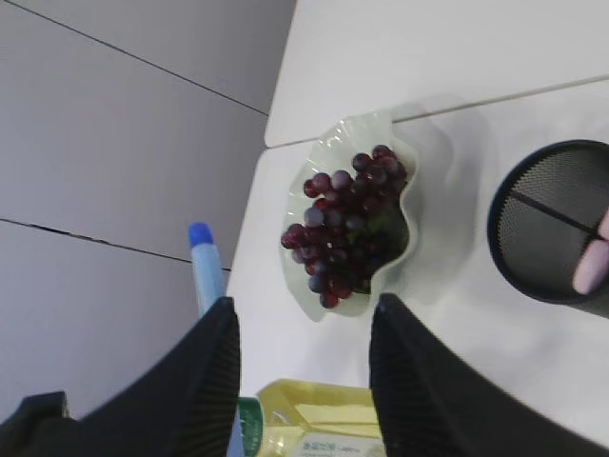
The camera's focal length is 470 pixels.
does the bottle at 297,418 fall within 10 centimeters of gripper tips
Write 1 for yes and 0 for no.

0

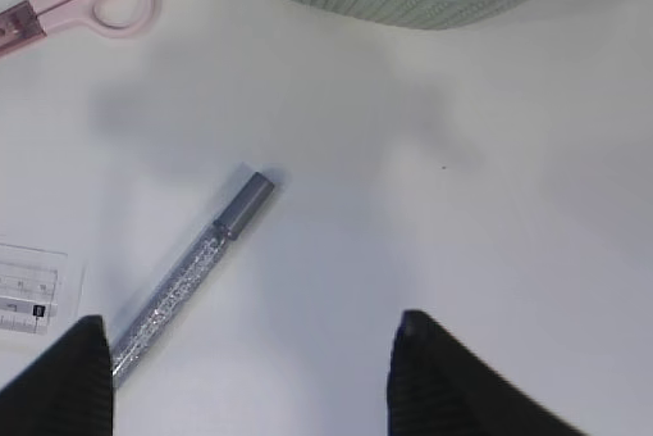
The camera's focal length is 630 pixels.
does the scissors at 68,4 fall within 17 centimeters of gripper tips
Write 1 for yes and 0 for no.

0

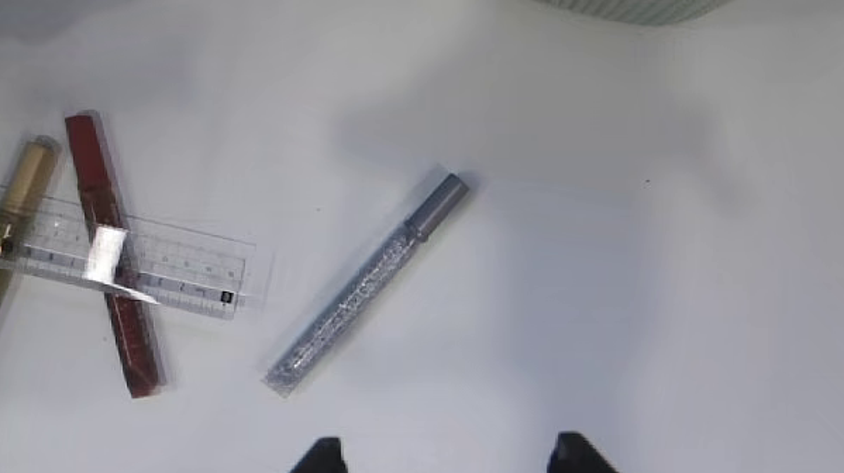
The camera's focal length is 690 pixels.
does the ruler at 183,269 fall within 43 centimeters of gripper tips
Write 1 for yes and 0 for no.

1

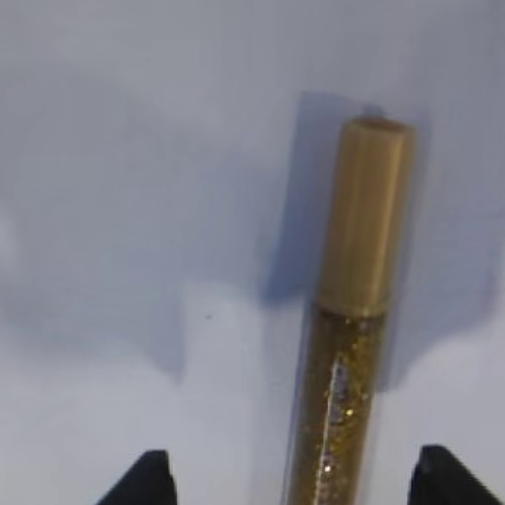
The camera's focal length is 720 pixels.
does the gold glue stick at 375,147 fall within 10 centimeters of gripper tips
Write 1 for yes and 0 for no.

1

